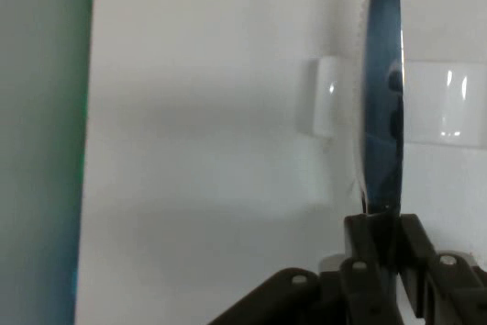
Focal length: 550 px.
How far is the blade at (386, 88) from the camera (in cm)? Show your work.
Physical size ≈ 1.2 cm
Edge pixels: (363, 88), (403, 88)
Apparent size = 403 - 363 = 40 px
Distance = focal length × physical size / apparent size = 550 × 1.2 / 40 = 16.5 cm
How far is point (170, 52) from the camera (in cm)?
25.1
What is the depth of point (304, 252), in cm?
24.9
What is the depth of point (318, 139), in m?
0.243
